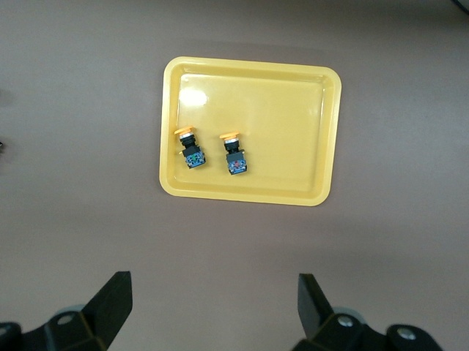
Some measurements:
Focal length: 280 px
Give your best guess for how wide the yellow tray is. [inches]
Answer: 13.2 in
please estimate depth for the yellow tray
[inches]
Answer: 22.1 in
